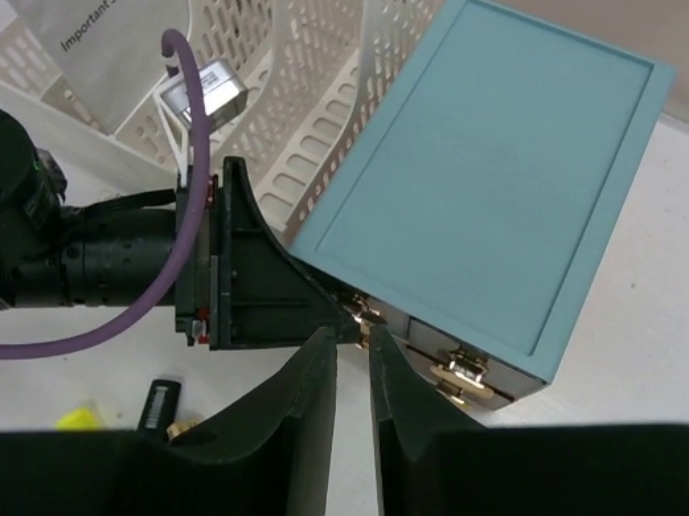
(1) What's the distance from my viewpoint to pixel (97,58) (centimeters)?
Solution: Roughly 37.6 centimeters from the viewpoint.
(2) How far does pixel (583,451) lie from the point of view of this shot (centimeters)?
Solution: 3.2 centimeters or so.
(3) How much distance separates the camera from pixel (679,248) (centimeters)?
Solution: Estimated at 43.7 centimeters.
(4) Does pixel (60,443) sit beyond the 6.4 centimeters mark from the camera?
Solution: no
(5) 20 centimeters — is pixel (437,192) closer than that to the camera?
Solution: no
